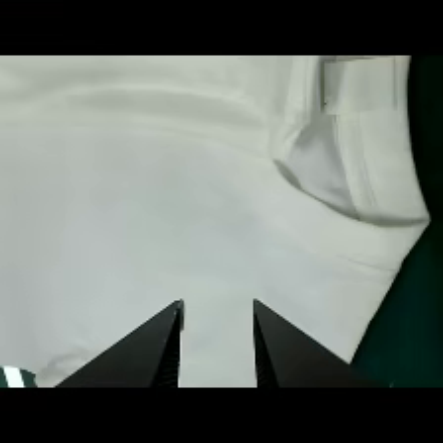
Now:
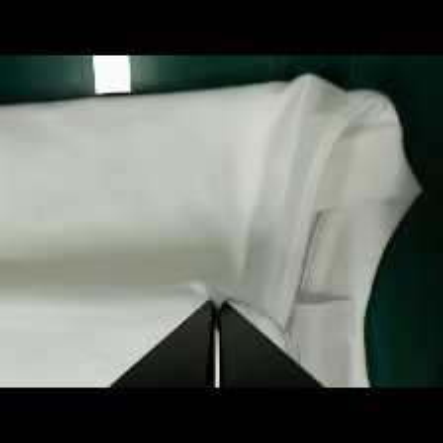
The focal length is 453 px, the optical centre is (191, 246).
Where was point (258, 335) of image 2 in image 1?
on the gripper
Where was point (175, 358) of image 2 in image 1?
on the gripper
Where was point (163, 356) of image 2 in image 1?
on the gripper
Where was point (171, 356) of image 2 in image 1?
on the gripper
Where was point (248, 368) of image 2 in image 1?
on the gripper
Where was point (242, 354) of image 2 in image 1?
on the gripper
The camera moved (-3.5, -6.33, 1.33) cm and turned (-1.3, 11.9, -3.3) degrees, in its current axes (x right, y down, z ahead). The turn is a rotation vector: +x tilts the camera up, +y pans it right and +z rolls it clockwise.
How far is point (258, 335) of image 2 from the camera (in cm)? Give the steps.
In image 1: it moves with the camera, so can't triangulate
Depth ≈ 13.2 cm
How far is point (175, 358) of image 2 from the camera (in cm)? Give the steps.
In image 1: it moves with the camera, so can't triangulate
Depth ≈ 11.6 cm
